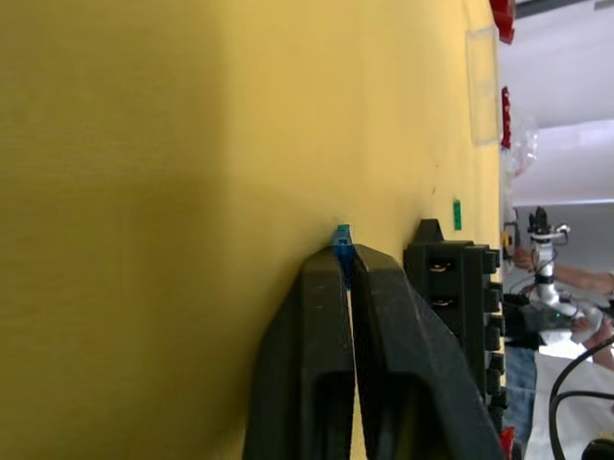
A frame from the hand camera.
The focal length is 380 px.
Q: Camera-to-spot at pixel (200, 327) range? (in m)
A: 0.065 m
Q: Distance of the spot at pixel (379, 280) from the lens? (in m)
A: 0.073 m
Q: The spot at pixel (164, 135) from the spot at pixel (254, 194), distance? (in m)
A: 0.022 m
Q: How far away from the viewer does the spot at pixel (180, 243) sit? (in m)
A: 0.063 m
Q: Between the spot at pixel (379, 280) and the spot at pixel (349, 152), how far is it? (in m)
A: 0.052 m
